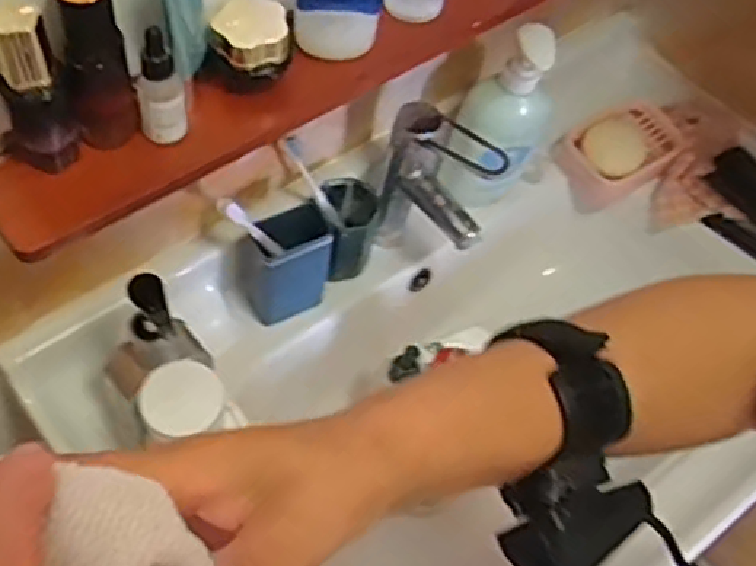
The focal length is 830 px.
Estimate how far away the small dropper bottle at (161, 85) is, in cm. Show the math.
Endpoints: (152, 26), (168, 145)
True size ≈ 7.7 cm
Size in pixels = √((168 − 152)² + (145 − 26)²) = 120 px
Depth = focal length × true size / size in pixels = 830 × 7.7 / 120 = 53.3 cm
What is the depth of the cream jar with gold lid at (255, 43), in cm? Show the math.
Endpoints: (250, 0), (250, 91)
True size ≈ 6.7 cm
Size in pixels = 91 − 0 = 91 px
Depth = focal length × true size / size in pixels = 830 × 6.7 / 91 = 61.1 cm
